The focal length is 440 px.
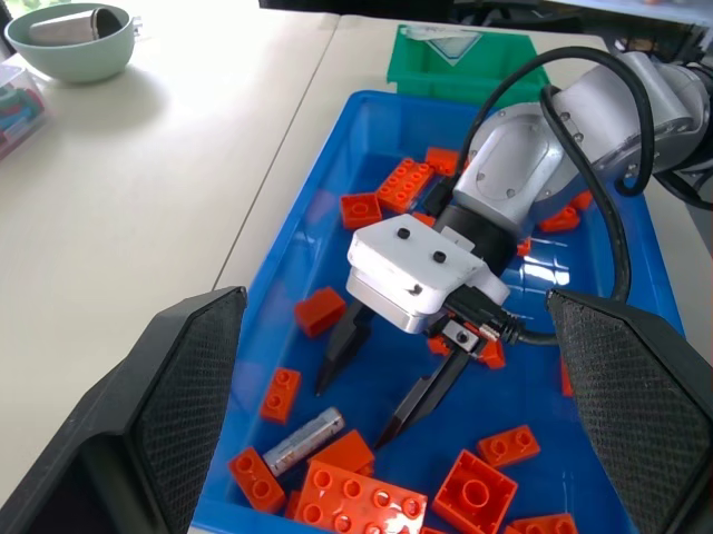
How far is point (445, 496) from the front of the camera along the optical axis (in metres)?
0.204

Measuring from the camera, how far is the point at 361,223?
13.24 inches

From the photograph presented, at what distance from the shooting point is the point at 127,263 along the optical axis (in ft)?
1.088

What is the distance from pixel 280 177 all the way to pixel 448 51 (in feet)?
0.740

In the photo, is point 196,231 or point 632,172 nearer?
point 632,172

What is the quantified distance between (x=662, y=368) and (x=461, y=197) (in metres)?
0.167

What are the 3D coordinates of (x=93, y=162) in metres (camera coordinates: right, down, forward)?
(-0.251, -0.102, 0.415)

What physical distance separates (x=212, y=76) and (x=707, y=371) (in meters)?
0.577

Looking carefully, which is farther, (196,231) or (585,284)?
(196,231)

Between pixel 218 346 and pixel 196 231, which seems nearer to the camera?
pixel 218 346

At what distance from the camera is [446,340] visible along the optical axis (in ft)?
0.644

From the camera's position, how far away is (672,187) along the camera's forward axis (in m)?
0.252

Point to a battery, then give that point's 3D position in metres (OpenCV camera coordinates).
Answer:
[303, 439], at (-0.027, 0.087, 0.222)

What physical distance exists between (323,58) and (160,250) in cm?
36.3

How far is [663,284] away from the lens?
24.2 centimetres

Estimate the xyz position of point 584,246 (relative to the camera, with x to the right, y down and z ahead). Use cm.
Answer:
(17.2, -1.7, 32.9)

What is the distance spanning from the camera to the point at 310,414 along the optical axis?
0.803ft

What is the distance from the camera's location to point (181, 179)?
0.397 meters
